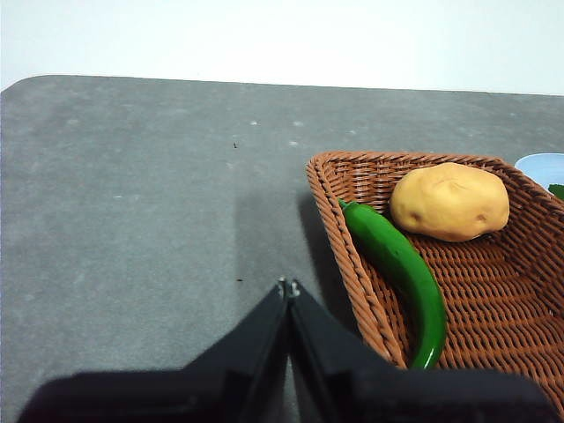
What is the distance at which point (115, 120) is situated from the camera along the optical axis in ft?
1.765

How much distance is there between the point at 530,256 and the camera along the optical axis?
31.7 centimetres

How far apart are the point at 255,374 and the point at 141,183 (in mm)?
366

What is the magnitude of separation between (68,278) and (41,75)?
54.1 centimetres

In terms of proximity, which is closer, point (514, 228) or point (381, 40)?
point (514, 228)

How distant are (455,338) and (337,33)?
0.604 meters

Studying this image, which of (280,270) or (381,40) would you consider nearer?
(280,270)

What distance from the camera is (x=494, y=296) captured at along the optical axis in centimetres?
29.5

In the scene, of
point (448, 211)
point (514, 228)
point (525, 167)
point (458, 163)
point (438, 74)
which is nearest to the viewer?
point (448, 211)

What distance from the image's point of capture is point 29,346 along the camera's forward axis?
241 millimetres

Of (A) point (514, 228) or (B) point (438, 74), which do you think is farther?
(B) point (438, 74)

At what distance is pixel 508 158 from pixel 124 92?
573 millimetres

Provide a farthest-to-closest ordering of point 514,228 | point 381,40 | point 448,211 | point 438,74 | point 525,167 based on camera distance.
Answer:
point 438,74 > point 381,40 > point 525,167 > point 514,228 > point 448,211

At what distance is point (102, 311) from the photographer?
268 mm

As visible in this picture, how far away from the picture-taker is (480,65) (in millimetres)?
785

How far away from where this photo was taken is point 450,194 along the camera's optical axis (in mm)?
312

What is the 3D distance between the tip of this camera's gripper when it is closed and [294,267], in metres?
0.189

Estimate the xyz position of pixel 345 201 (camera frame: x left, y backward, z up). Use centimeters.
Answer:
(-5.1, -36.4, 1.0)

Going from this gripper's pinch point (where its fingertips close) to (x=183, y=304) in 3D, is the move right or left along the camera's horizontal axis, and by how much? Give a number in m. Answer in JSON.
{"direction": "left", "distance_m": 0.073}

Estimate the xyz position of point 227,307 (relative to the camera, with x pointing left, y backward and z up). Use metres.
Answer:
(0.042, -0.280, -0.067)

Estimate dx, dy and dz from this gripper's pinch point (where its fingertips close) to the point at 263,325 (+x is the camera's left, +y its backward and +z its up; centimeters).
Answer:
(0.6, 3.6, -0.1)

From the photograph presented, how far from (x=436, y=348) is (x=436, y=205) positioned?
0.392 feet

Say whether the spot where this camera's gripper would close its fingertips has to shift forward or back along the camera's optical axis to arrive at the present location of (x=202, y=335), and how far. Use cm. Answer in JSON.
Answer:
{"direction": "forward", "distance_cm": 12.6}

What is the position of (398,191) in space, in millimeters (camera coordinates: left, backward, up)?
(-93, -337, 17)

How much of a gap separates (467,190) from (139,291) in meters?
0.257

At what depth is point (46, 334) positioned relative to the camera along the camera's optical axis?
0.249m

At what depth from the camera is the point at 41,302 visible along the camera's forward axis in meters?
0.270
